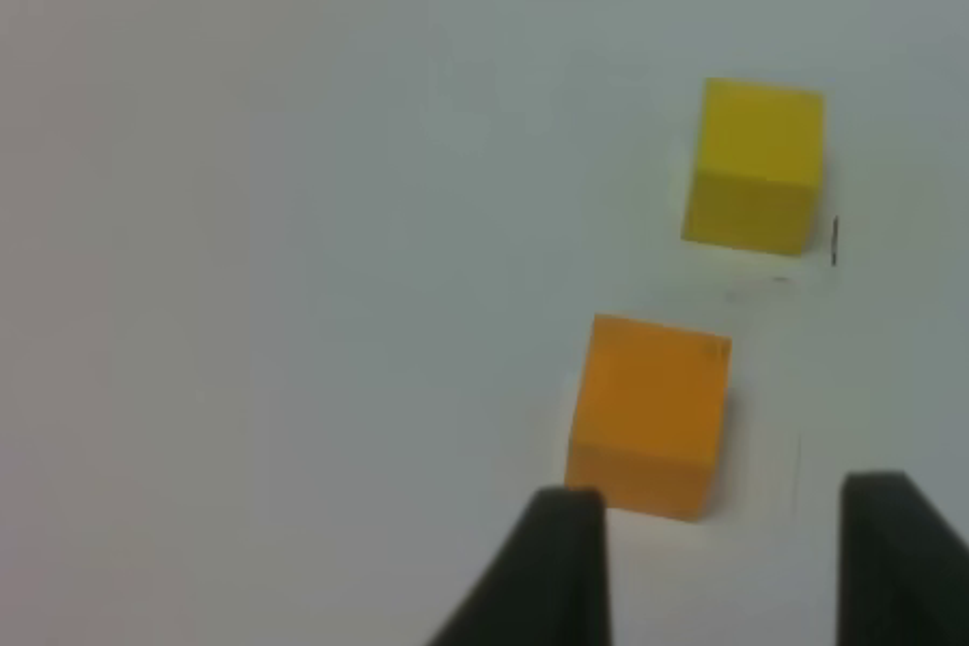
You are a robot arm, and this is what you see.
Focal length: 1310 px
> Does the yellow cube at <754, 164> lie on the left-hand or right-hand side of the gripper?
Right
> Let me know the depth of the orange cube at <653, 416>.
354 millimetres
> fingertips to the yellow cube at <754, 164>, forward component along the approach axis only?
285 millimetres
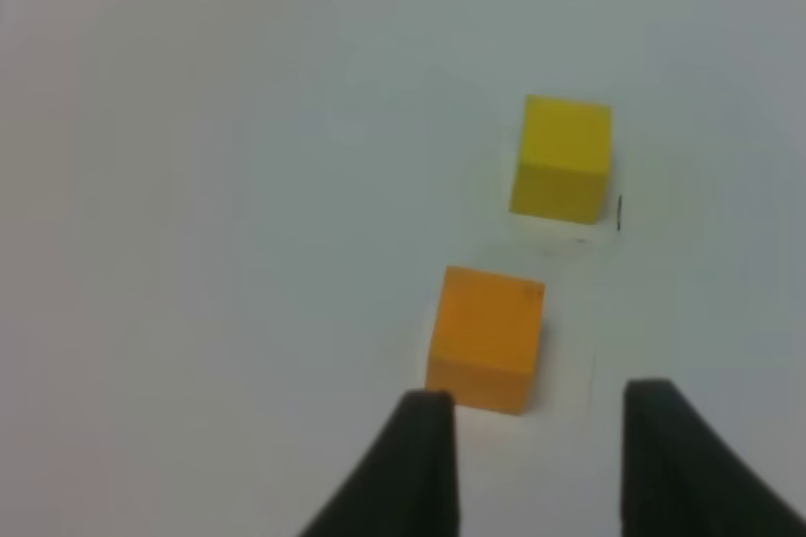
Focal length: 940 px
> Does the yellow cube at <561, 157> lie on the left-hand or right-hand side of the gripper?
Right
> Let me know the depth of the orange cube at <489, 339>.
354 millimetres
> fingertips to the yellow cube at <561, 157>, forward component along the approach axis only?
285 millimetres
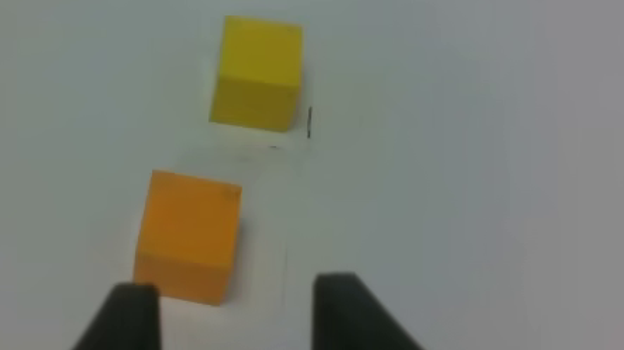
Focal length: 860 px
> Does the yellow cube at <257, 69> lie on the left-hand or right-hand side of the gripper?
Right
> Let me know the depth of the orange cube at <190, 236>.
353 millimetres
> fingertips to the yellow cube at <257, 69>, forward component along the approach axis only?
286 millimetres
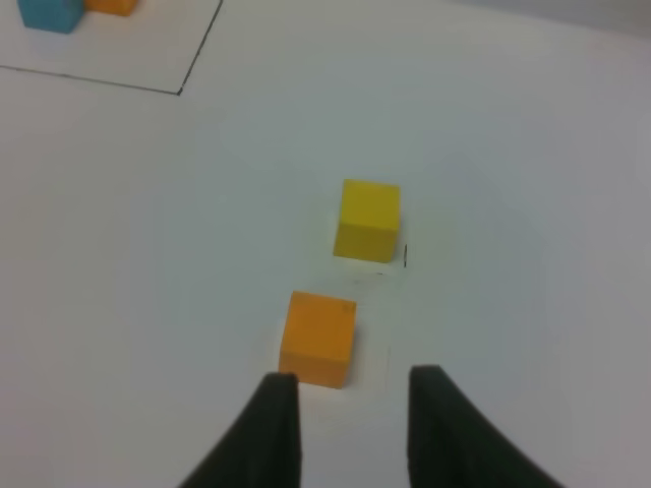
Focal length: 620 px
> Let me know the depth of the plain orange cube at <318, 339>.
354 millimetres
